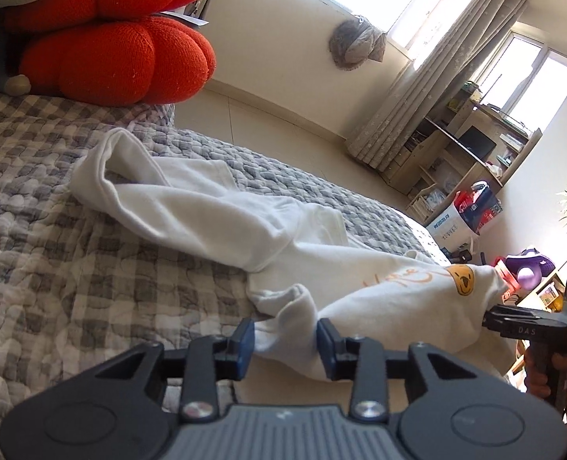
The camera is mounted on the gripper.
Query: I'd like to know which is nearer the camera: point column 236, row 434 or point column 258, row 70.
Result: point column 236, row 434
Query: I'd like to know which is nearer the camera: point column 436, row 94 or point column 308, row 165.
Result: point column 308, row 165
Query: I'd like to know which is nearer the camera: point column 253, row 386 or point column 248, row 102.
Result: point column 253, row 386
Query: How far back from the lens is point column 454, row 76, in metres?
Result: roughly 1.93 metres
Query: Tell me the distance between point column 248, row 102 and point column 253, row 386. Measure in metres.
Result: roughly 2.26 metres
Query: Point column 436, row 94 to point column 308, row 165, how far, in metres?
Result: roughly 1.40 metres
